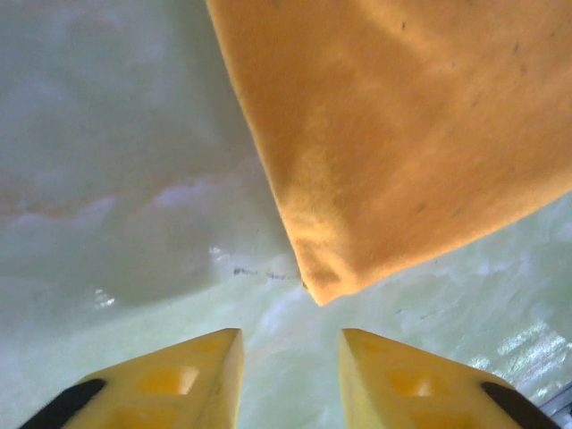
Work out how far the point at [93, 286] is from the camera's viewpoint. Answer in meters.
I'd say 0.092 m.
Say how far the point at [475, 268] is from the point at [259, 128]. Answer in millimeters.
About 122 mm, straight-line.
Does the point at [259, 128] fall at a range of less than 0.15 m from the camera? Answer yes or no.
Yes.
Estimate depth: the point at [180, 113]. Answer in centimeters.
The point at [180, 113] sits about 8.2 cm away.
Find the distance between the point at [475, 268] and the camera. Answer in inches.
About 6.1 in from the camera.
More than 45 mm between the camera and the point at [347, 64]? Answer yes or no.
Yes.
